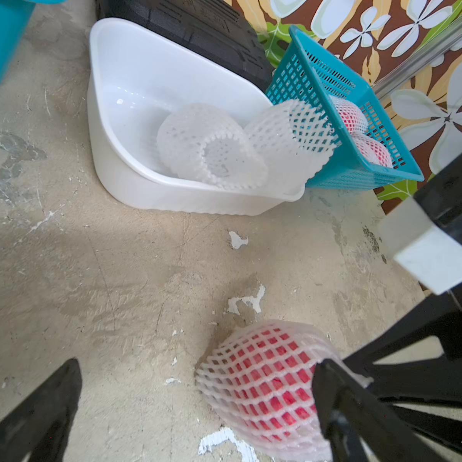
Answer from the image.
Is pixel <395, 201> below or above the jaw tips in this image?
Above.

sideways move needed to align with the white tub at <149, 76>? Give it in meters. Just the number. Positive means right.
-0.055

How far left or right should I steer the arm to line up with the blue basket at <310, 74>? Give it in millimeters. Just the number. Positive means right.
166

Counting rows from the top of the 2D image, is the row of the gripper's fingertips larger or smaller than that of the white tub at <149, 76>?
Larger.

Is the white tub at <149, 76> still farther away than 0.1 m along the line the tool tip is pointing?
Yes.

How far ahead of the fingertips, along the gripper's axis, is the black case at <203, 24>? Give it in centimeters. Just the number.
32.7

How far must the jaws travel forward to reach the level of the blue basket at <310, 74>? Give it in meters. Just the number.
0.380

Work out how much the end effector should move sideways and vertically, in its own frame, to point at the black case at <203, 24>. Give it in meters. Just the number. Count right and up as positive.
[0.004, 0.153]

